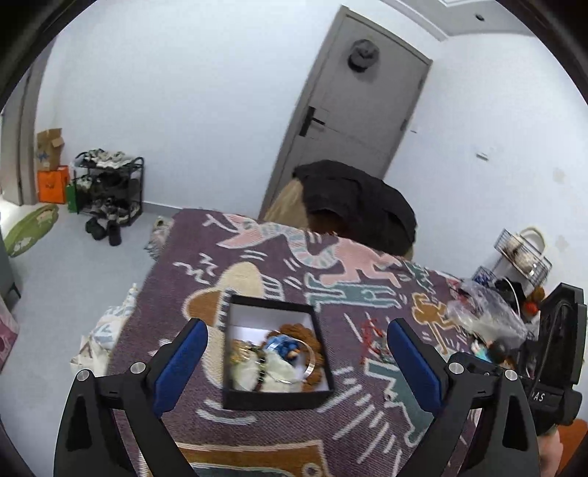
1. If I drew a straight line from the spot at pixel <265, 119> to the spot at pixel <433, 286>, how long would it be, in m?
about 1.452 m
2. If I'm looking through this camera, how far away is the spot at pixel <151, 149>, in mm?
about 1309 mm
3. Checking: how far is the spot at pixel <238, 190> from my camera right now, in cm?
about 166.3 cm
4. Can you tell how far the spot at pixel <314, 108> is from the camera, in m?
about 1.357 m
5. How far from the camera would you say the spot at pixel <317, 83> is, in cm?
about 124.1 cm
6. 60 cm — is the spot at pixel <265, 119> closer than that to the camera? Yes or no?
no
